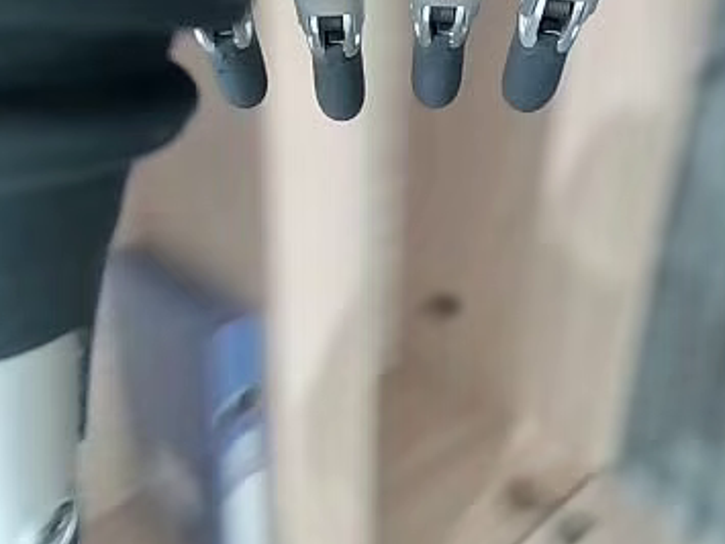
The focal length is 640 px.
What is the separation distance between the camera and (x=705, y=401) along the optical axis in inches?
30.45

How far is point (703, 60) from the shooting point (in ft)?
2.053

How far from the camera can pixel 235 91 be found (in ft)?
0.545

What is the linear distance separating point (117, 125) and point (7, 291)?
0.017 metres

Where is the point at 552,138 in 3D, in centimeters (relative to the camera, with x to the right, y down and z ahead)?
(20.9, -14.8, 72.1)

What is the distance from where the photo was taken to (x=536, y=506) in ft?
2.270

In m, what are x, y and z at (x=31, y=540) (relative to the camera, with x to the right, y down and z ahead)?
(-0.037, 0.030, 0.070)

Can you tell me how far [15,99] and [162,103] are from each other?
1.4cm

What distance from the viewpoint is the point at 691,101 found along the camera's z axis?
0.642 m

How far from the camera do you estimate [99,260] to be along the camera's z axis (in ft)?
0.208

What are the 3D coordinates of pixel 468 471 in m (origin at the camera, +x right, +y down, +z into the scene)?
(0.112, 0.214, 0.709)

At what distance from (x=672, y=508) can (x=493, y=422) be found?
7.97 inches

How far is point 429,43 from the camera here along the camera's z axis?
6.96 inches

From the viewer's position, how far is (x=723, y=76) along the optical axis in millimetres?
645

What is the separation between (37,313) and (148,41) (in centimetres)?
2.7

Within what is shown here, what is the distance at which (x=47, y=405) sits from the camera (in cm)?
6.4
